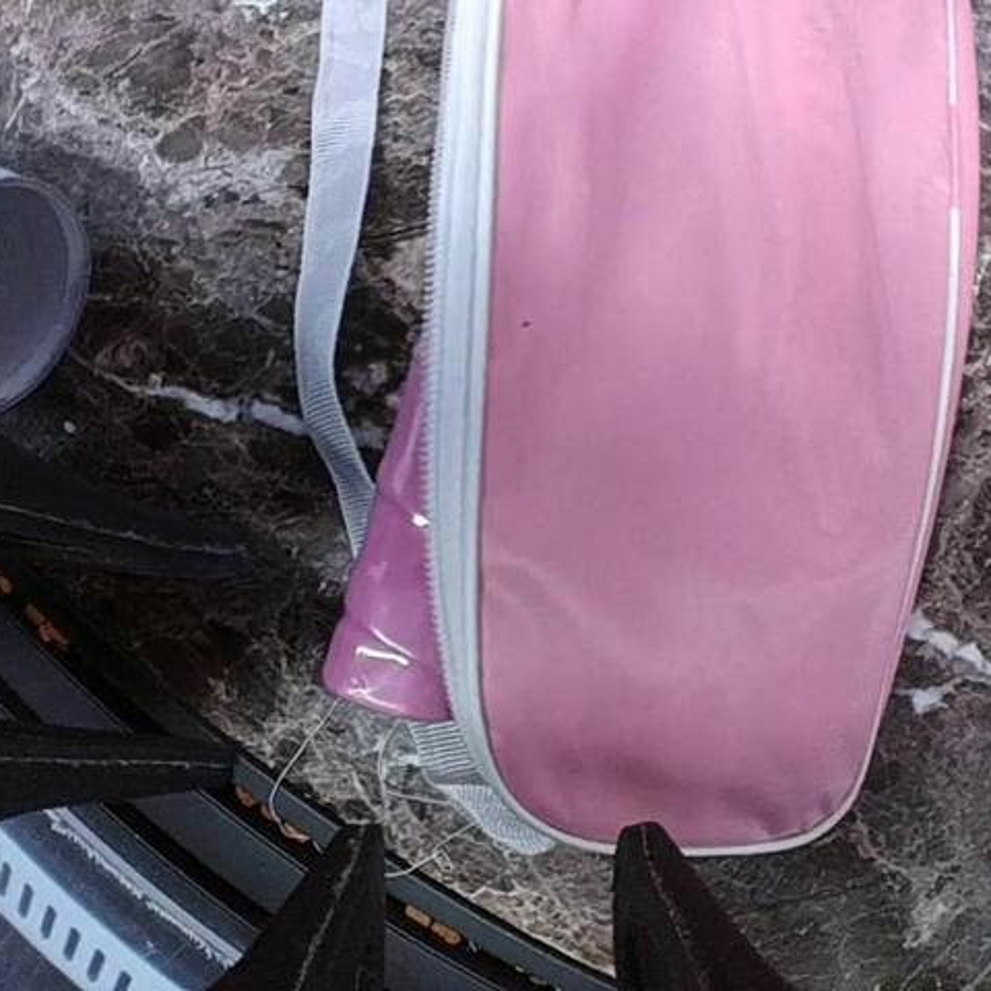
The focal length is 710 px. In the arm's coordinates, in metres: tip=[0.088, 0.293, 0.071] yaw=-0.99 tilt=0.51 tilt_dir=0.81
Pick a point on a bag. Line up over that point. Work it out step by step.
Bag: pixel (643, 537)
Spot straight below the gripper: (518, 791)
Error right in the picture ≈ 0.022 m
Error up in the picture ≈ 0.046 m
Picture right, in the arm's axes = (cos(yaw), sin(yaw)) = (cos(-0.99), sin(-0.99)) = (0.549, -0.836)
Picture up, in the arm's axes = (-sin(yaw), cos(yaw)) = (0.836, 0.549)
Move = error right × picture right + error up × picture up = 0.022 × (0.549, -0.836) + 0.046 × (0.836, 0.549) = (0.051, 0.007) m
New position = tip + move = (0.088, 0.293) + (0.051, 0.007) = (0.139, 0.300) m
Distance to move = √(0.051² + 0.007²) = 0.051 m
Lined up before moving (within 0.02 m)? 0.051 ≥ 0.02, so no
